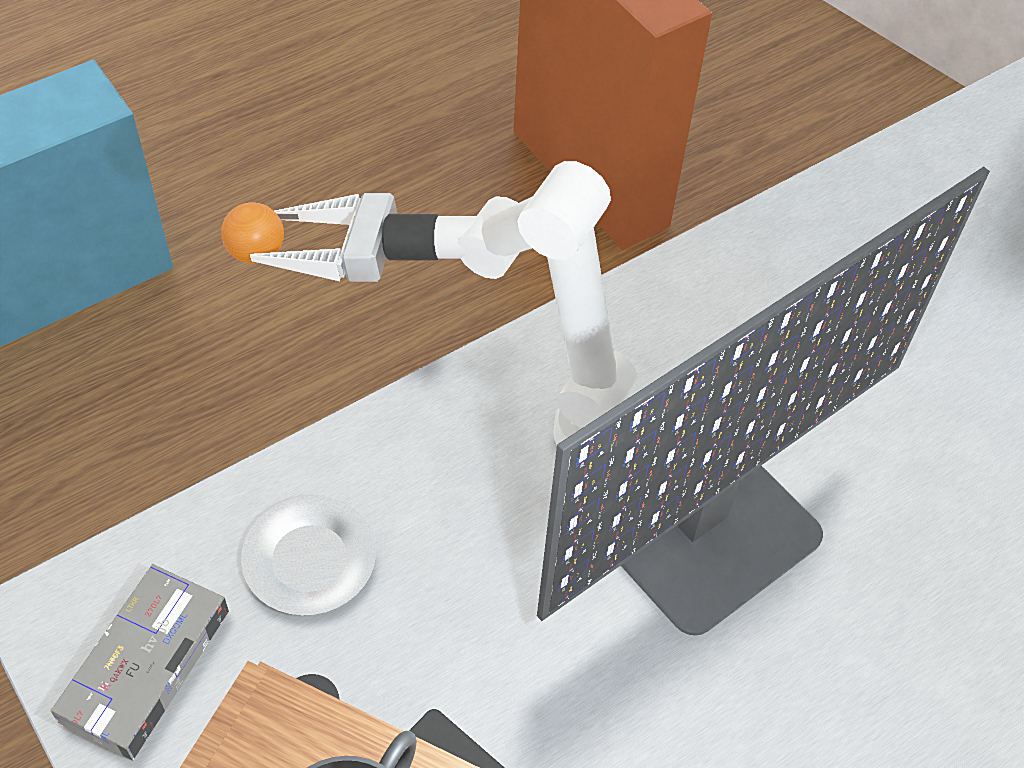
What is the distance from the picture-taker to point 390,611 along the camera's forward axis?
1.522 m

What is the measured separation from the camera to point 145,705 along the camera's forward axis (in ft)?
4.629

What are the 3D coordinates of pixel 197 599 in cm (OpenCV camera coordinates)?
(-34.0, 23.3, 148.1)

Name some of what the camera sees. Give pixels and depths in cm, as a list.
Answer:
- box (141, 661): 143.8 cm
- plate (308, 555): 155.3 cm

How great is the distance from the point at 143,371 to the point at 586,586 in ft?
4.911

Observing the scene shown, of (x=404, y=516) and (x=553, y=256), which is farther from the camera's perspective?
(x=404, y=516)

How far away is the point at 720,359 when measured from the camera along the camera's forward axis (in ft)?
3.947

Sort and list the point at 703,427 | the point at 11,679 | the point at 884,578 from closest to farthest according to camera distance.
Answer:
the point at 703,427 < the point at 11,679 < the point at 884,578

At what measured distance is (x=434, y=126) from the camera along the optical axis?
3.059 meters

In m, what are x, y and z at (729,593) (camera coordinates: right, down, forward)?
(0.244, 0.235, 1.539)

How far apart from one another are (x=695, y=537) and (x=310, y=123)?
1790 mm

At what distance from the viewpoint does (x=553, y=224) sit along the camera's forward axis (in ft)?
4.396

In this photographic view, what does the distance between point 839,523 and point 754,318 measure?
490mm

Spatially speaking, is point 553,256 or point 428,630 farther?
point 428,630

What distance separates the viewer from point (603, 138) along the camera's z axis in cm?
271.8

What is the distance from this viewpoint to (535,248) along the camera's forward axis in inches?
54.42

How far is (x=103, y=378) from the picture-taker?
2.641 m

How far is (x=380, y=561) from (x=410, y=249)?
14.79 inches
